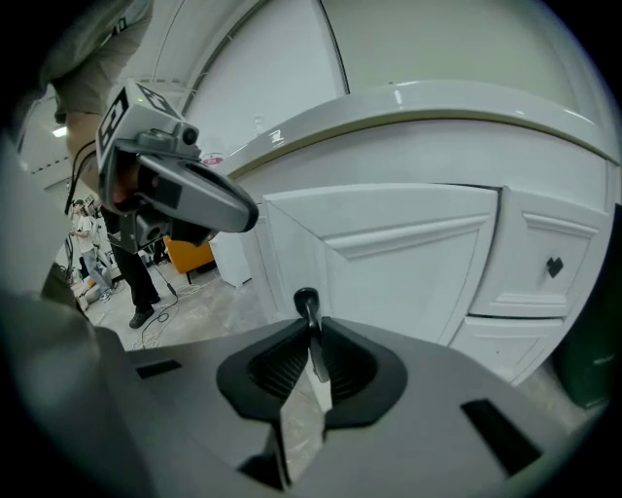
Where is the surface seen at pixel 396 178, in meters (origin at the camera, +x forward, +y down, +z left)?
(0.191, -0.104, -0.125)

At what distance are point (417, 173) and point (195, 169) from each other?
0.273 m

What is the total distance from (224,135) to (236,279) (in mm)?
1374

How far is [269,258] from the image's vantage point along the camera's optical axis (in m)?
0.456

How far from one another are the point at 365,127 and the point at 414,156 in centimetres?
8.5

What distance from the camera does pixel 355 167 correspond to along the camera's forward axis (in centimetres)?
21.8

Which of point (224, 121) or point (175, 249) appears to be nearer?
point (224, 121)

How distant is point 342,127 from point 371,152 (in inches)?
2.37

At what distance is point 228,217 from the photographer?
101mm

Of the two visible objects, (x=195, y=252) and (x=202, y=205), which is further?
(x=195, y=252)

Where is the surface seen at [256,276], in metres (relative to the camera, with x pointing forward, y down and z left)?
(0.545, 0.112, 0.219)

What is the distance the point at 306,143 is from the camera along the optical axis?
239mm

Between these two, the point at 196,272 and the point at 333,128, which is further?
the point at 196,272

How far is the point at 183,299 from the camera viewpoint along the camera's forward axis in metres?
1.119

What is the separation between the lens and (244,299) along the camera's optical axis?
1.040 m

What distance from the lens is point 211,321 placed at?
2.789ft

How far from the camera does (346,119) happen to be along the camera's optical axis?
0.178m
